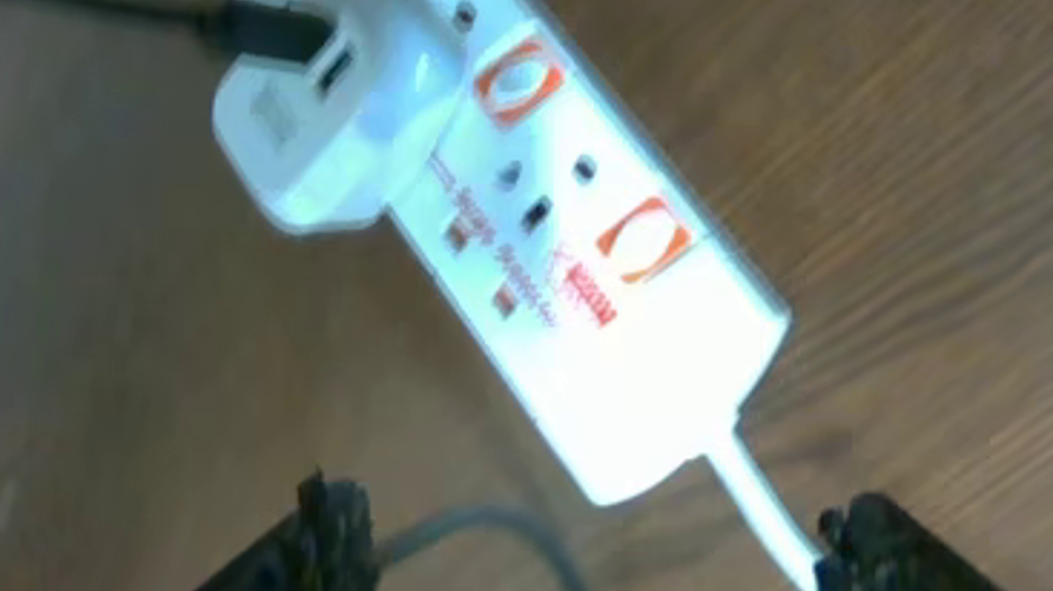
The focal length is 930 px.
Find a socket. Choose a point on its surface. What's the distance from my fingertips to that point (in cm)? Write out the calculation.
Where the fingertips would meet: at (612, 534), depth: about 9.5 cm
Socket: at (612, 299), depth: about 23.6 cm
Ahead = object depth - fingertip depth = 23.6 - 9.5 = 14.1 cm
Right of the fingertips: about 0.0 cm
Down from the fingertips: about -0.8 cm
Straight-line distance = sqrt(ahead^2 + right^2 + down^2) = sqrt(14.1^2 + 0.0^2 + (-0.8)^2) = 14.1 cm
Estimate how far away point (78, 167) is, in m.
0.343
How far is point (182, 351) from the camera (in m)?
0.323
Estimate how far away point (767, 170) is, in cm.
24.6
